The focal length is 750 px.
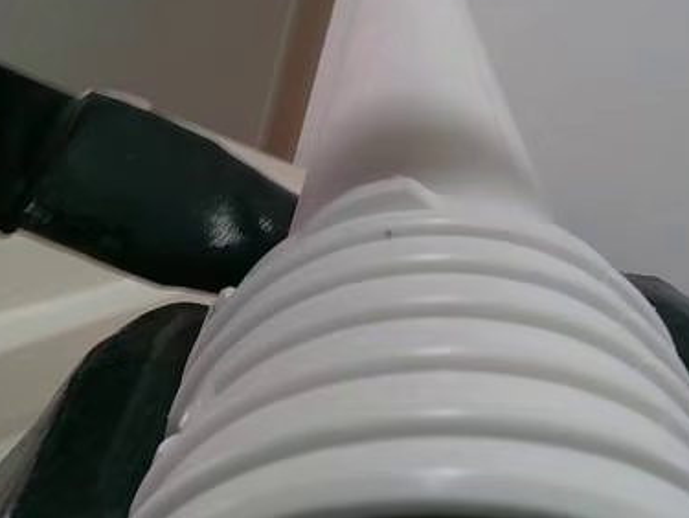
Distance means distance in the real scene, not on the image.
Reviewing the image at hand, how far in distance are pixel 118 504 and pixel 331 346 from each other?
0.02m

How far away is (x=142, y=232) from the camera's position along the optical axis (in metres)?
0.11

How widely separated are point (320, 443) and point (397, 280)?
14 millimetres

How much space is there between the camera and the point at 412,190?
0.07m

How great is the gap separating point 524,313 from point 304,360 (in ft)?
0.06

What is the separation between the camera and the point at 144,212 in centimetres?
11.4

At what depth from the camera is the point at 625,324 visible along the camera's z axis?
61mm

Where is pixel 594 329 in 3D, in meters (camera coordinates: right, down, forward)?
(0.019, 0.005, 0.058)

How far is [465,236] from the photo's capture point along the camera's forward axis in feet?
0.20

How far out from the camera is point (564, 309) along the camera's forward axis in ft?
0.19

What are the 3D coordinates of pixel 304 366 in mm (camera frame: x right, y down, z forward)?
(-3, 8, 56)

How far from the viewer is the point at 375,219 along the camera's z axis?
6.4 centimetres

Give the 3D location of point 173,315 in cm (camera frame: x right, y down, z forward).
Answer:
(-1.8, 0.6, 7.9)

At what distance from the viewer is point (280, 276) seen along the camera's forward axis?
0.209 ft

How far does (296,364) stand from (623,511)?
26mm

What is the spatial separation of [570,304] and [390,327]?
0.01 meters

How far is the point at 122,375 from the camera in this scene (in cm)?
6.8
